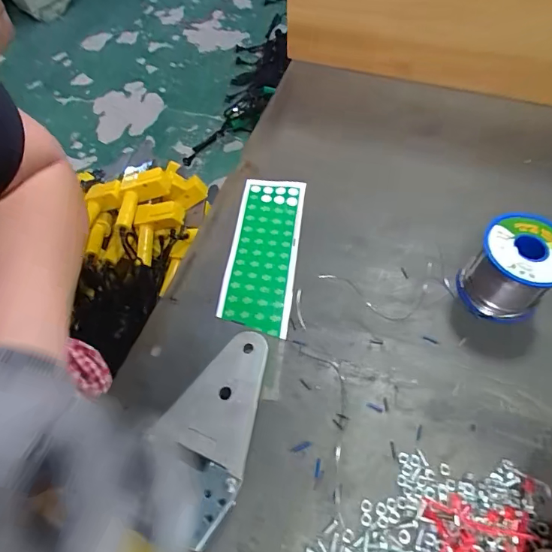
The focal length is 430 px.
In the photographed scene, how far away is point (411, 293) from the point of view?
1.249 ft

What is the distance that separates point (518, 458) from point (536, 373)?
69 mm

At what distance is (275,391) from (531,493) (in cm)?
18.1

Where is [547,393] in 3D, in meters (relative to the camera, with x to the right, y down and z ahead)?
(0.203, 0.088, 0.333)

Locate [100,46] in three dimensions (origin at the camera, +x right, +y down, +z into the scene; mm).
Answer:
(-955, -1249, 2243)

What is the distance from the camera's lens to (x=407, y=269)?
1.293ft

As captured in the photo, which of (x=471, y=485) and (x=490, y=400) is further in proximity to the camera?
(x=490, y=400)

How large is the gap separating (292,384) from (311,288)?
3.51 inches

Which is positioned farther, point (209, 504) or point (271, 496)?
point (271, 496)

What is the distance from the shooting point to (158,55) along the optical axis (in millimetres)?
2253

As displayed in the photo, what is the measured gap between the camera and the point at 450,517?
0.288m

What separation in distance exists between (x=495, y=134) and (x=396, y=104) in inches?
4.98

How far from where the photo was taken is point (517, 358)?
35.0 centimetres

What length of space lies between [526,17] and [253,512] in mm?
557

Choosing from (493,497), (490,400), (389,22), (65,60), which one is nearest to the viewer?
(493,497)

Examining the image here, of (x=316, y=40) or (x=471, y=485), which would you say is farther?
(x=316, y=40)

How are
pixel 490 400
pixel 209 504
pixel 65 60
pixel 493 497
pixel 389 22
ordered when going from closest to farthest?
pixel 209 504 < pixel 493 497 < pixel 490 400 < pixel 389 22 < pixel 65 60

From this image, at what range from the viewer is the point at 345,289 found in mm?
382

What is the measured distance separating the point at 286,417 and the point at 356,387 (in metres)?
0.059

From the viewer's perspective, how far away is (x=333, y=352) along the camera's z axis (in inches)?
13.77

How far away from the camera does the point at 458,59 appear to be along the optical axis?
51.4 centimetres

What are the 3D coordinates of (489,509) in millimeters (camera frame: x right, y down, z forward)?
(137, 150, 290)

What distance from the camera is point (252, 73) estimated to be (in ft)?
6.332
